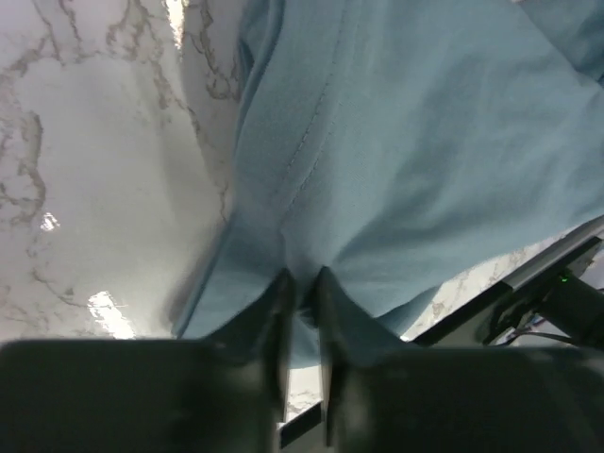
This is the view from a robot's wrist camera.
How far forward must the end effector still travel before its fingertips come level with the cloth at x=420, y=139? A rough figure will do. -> It's 7 cm.
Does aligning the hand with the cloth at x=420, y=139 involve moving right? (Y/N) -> Y
